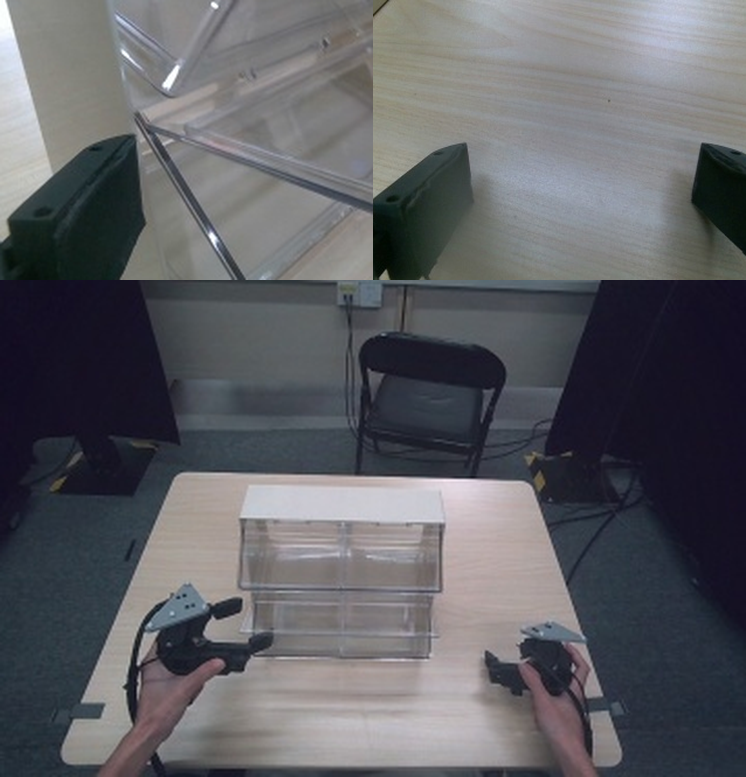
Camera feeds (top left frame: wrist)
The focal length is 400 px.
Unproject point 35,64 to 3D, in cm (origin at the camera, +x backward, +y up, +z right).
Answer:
(-17.1, 3.1, -6.0)

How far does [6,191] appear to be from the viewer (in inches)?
9.95

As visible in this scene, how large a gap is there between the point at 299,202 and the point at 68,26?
7.13 inches

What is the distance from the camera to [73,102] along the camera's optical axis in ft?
0.482

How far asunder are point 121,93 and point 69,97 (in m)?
0.042

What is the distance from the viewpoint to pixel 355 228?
23.9 cm

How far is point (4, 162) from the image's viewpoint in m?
0.270

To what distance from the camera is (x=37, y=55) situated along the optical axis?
0.165m

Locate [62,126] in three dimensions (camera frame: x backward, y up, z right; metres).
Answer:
(-0.175, 0.006, -0.051)

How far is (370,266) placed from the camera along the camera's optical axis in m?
0.220

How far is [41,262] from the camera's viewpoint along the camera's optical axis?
68 millimetres

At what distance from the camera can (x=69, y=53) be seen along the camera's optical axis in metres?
0.138

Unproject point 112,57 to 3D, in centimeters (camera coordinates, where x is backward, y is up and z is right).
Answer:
(-11.5, 2.3, -2.0)

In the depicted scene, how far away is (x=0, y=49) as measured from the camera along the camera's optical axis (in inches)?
14.28

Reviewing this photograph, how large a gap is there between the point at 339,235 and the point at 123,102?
0.180m
